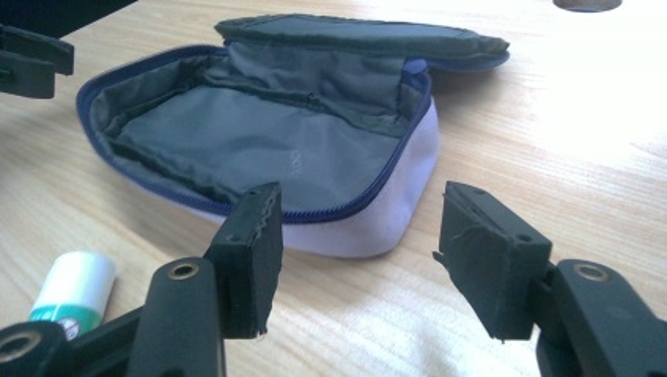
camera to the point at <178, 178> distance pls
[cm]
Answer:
20.0cm
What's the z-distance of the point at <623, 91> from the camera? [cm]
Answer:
20.9cm
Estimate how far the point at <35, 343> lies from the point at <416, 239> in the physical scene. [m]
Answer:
0.139m
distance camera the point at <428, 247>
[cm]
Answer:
15.9cm
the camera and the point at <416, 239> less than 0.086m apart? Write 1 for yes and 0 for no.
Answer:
0
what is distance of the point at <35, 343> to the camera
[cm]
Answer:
5.2cm
